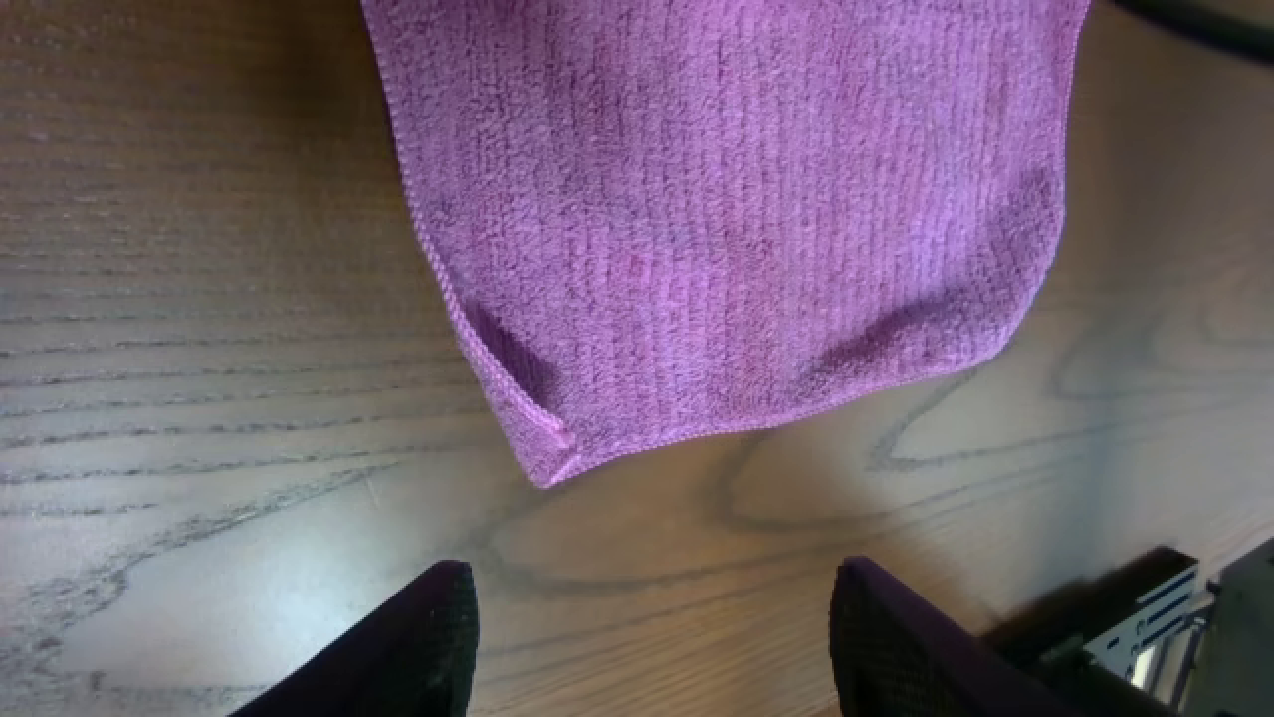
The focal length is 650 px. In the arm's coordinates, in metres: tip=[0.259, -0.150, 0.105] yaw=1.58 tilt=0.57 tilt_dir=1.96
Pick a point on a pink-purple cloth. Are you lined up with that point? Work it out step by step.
Pink-purple cloth: at (731, 182)
Going straight down, the gripper lands at: (440, 386)
Offset right in the picture ≈ 0.099 m
Offset up in the picture ≈ 0.059 m
Picture right, in the arm's axes = (cos(yaw), sin(yaw)) = (cos(1.58), sin(1.58)) = (-0.009, 1.000)
Picture up, in the arm's axes = (-sin(yaw), cos(yaw)) = (-1.000, -0.009)
Move = offset right · picture right + offset up · picture up = 0.099 · (-0.009, 1.000) + 0.059 · (-1.000, -0.009) = (-0.060, 0.098) m
Goal = tip + move = (0.259, -0.150) + (-0.060, 0.098) = (0.199, -0.052) m
Length of the move = √((-0.060)² + 0.098²) = 0.115 m
Lined up (within 0.02 m)? 0.115 ≥ 0.02, so no
